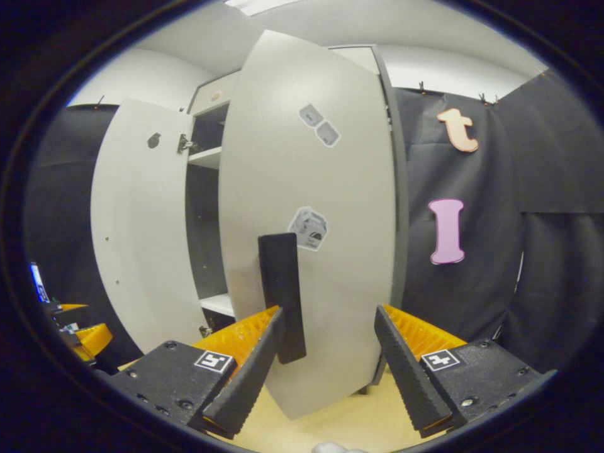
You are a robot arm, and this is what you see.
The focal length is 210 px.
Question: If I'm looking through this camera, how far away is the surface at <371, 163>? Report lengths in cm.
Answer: 26.9cm, roughly.

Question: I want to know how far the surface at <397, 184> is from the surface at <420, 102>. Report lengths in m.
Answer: Best guess: 0.856m.

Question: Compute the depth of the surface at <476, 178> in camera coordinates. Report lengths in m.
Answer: Roughly 0.612m.

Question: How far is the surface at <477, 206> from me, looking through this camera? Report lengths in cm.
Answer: Approximately 62.2cm.

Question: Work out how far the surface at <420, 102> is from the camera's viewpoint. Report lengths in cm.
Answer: 68.4cm from the camera.

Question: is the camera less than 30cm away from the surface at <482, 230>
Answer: No.

